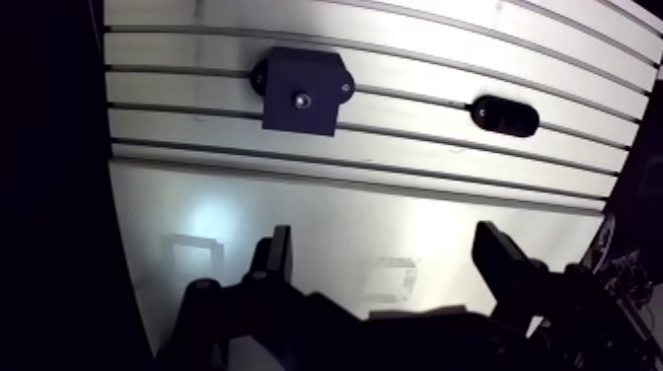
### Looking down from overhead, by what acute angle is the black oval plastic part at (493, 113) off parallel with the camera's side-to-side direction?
around 5 deg

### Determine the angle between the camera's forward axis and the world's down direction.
around 28 deg

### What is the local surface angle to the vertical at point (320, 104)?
around 90 deg

